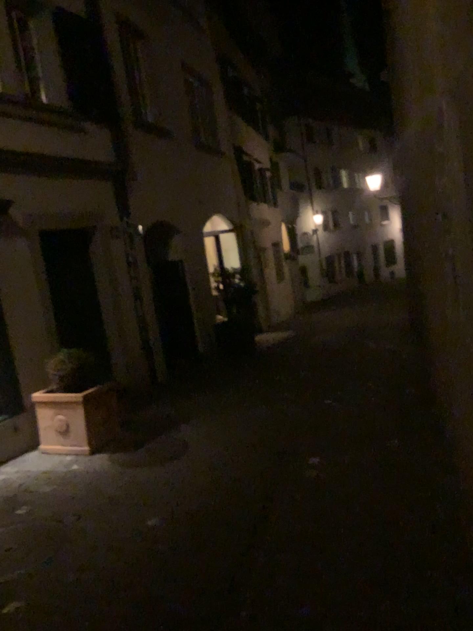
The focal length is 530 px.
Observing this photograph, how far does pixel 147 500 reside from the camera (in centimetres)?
371

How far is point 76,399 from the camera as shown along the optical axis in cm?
476

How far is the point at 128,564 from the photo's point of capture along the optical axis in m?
2.91

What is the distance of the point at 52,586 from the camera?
9.18ft

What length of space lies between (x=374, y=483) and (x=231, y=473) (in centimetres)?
109

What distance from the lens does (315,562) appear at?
271cm

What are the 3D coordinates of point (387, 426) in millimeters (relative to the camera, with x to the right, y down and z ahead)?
(1293, 1006, 4527)

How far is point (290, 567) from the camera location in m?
2.71

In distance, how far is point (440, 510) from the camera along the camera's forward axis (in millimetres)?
2971

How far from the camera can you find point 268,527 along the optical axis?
3137 millimetres

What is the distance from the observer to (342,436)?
4.49m

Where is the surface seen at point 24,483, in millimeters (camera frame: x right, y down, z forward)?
(-1702, 1409, 4281)

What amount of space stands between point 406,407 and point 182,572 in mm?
2911

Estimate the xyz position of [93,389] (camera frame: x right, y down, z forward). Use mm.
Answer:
(-1310, 747, 4898)
